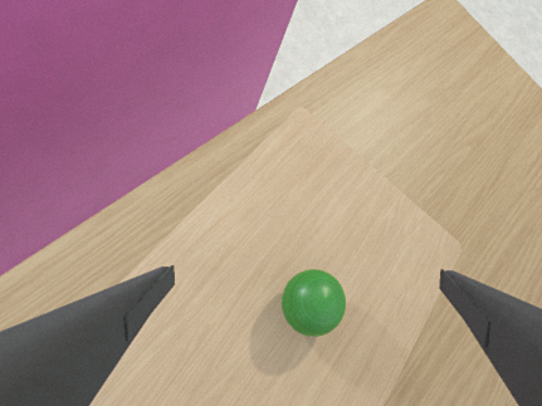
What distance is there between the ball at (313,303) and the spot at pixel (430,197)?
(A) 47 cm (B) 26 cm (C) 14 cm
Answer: B
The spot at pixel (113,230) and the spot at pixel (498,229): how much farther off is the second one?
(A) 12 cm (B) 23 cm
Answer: A
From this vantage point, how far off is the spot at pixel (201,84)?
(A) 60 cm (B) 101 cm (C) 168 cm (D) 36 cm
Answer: B
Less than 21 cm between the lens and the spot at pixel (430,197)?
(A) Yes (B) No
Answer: B
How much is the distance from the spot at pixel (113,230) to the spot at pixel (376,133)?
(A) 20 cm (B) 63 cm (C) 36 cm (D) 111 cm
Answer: C
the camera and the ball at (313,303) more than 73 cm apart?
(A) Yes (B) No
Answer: B
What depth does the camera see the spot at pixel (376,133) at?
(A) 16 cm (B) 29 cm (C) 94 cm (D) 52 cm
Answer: D
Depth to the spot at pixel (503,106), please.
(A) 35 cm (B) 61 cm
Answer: B
